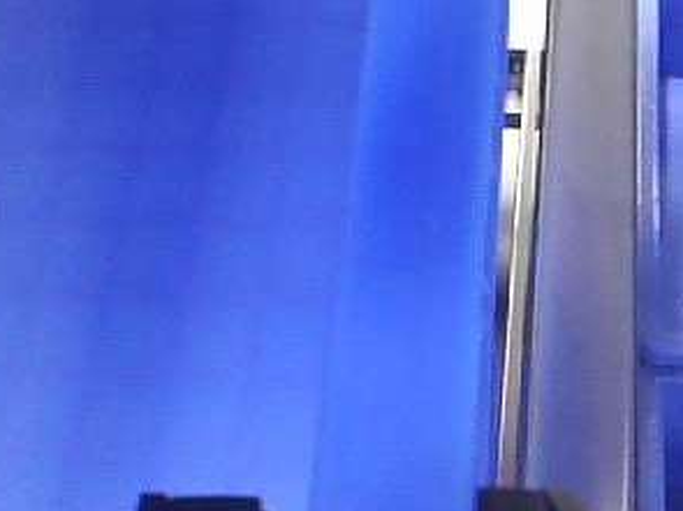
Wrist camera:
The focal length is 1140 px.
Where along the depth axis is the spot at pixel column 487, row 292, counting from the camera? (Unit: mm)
About 126 millimetres.
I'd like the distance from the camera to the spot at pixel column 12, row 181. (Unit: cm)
About 31.3 centimetres.
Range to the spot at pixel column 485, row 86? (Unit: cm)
About 14.3 centimetres.
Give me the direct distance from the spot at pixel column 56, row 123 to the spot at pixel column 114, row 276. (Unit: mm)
About 51 millimetres.
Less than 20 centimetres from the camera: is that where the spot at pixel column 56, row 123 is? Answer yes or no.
No.
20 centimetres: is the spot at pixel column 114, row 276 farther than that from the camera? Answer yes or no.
Yes.
